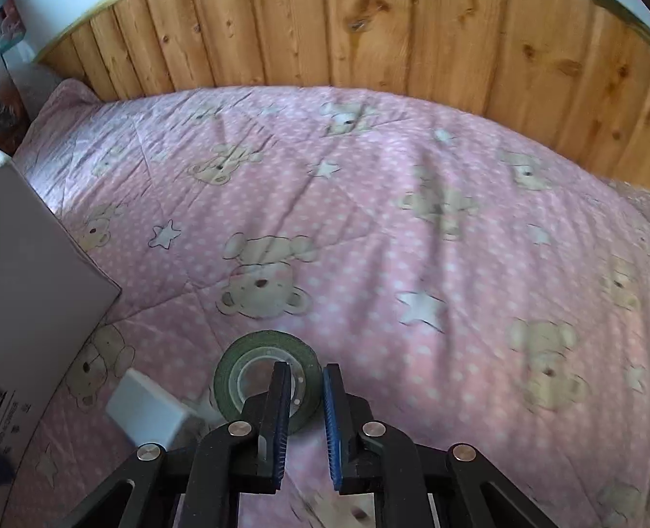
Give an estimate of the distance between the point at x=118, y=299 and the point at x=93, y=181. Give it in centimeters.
19.9 centimeters

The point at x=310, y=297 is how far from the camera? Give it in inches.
6.2 inches

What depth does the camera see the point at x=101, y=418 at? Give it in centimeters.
11.6 centimeters

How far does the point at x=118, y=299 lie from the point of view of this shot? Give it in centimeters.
16.2 centimeters

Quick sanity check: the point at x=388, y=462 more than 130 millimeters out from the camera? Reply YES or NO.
NO

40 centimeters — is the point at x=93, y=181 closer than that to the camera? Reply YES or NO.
YES

